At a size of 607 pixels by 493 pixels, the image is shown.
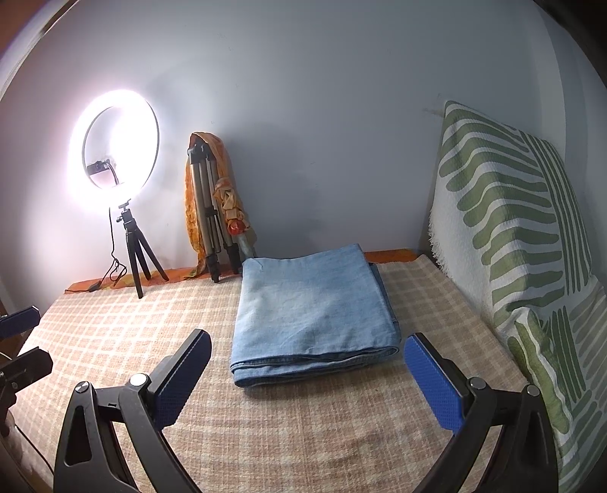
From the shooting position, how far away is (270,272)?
46.3 cm

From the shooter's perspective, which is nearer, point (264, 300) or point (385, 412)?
point (385, 412)

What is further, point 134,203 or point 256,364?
point 134,203

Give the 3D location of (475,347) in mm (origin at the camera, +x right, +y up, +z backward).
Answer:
(282, -147, -297)

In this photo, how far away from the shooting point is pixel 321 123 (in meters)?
0.432

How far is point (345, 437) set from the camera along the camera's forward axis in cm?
21.6

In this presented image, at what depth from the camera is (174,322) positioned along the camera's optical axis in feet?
1.264

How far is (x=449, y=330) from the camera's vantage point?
34.0cm

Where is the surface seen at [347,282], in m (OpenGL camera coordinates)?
(0.073, -0.041, -0.415)

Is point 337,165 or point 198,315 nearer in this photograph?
point 198,315

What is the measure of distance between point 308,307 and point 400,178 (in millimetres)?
379

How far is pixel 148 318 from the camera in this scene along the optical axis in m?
0.391

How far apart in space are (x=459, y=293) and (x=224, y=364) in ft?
1.511

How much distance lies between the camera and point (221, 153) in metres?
0.400

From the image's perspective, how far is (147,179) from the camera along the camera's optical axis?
36.9cm

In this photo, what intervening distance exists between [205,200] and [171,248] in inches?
7.70

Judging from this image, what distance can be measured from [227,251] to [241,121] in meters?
0.285

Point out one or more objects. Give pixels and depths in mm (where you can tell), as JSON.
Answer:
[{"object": "checked beige bed cover", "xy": [114, 330], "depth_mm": 355}, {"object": "green-and-white patterned pillow", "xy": [524, 235]}, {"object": "small tripod", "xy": [131, 239], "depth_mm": 408}]
